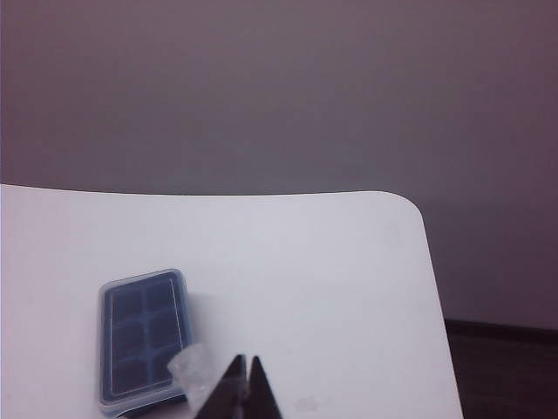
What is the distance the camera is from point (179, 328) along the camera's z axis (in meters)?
0.300

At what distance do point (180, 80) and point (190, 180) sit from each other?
234 mm

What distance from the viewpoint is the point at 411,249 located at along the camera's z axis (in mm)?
396

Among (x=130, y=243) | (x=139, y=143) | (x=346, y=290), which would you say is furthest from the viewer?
(x=139, y=143)

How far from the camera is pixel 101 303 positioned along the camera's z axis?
324 millimetres

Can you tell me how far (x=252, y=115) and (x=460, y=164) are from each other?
42.1cm

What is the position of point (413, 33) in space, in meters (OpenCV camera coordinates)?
(0.211, -0.285, 0.650)

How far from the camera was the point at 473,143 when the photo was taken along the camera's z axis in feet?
2.467

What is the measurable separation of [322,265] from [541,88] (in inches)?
21.72

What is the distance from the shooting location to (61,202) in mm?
495

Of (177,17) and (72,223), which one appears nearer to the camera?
(72,223)

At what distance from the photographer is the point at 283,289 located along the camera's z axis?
36.5 cm

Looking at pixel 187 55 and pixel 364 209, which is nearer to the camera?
pixel 364 209

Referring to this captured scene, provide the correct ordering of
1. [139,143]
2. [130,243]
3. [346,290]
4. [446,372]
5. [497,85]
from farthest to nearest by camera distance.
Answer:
[139,143] → [497,85] → [130,243] → [346,290] → [446,372]

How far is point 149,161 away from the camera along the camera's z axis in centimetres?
89.2

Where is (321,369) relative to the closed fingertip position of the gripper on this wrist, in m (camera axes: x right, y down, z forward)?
(0.037, 0.085, 0.205)

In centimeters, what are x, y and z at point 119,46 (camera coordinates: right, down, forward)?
(-30.2, -29.7, 73.4)

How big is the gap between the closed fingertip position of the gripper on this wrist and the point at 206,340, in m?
0.249

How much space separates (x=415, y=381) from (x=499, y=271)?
0.775 meters

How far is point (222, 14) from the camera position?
0.676 meters

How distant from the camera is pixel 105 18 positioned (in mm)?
705

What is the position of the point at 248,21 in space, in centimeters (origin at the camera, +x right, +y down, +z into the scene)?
(-6.0, -31.7, 67.6)

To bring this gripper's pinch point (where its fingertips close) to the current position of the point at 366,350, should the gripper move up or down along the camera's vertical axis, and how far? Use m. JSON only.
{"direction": "down", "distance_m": 0.074}

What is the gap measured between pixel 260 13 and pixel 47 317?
552 mm

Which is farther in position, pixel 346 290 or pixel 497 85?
pixel 497 85

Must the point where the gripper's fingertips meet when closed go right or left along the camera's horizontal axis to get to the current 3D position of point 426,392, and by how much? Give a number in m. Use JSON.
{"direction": "right", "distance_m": 0.110}

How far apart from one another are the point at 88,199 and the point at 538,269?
0.948 meters
